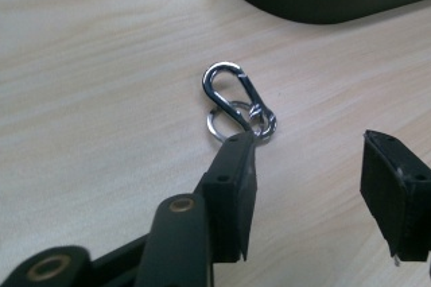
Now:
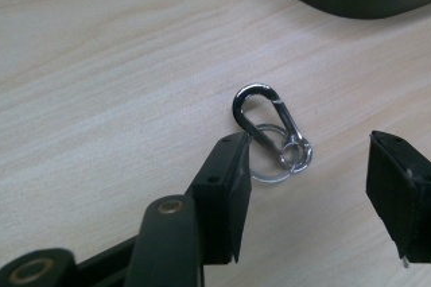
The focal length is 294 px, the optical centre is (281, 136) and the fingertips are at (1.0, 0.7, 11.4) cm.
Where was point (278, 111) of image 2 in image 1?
[244, 85]
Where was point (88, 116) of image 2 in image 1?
[73, 92]
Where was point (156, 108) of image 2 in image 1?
[136, 86]
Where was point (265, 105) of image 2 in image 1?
[234, 85]
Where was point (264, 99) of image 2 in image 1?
[232, 76]
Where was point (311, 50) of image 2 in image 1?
[273, 46]
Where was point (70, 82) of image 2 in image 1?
[58, 65]
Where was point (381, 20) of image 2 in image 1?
[332, 25]
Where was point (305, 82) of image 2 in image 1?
[268, 70]
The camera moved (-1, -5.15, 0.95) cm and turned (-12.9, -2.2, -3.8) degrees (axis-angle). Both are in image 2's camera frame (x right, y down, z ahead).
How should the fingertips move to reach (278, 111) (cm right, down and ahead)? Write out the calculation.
Match in image 1: (244, 85)
Lens distortion: small
Without the rotation = (244, 85) rotated by (12.9, 2.2, 3.8) degrees = (259, 11)
Shift in y = 11 - 111 = -100 px
Pixels from centre = 11 - 136 = -125 px
Depth = (focal length · move down - pixels from centre · move ahead) / shift = (294 · (-5.15) - (-125) · 0.95) / (-100) = (-1514.1 - (-118.75)) / (-100) = -1395.35 / (-100) = 14.0 cm
Right of the camera = (x - centre x) · depth / focal length = (278 - 281) · 14.0 / 294 = -0.1 cm
Down from the camera = (y - centre y) · depth / focal length = (111 - 136) · 14.0 / 294 = -1.2 cm
Offset = (right, down, depth) - fingertips = (-0.1, -1.2, 14.0) - (1.0, 0.7, 11.4) = (-1.1, -1.9, 2.6) cm
If I closed now, would that point be between the fingertips? no
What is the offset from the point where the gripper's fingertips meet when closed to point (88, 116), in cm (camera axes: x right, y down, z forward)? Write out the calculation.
Match in image 1: (73, 92)
Lens distortion: small
Without the rotation = (73, 92) rotated by (12.9, 2.2, 3.8) degrees = (82, 9)
Shift in y = 9 - 116 = -107 px
Pixels from centre = 9 - 136 = -127 px
Depth = (focal length · move down - pixels from centre · move ahead) / shift = (294 · (-5.15) - (-127) · 0.95) / (-107) = (-1514.1 - (-120.65)) / (-107) = -1393.45 / (-107) = 13.0 cm
Right of the camera ≈ -8.7 cm
Down from the camera ≈ -0.9 cm
Offset = (right, down, depth) - fingertips = (-8.7, -0.9, 13.0) - (1.0, 0.7, 11.4) = (-9.7, -1.6, 1.6) cm
If I closed now, would that point be between the fingertips? no
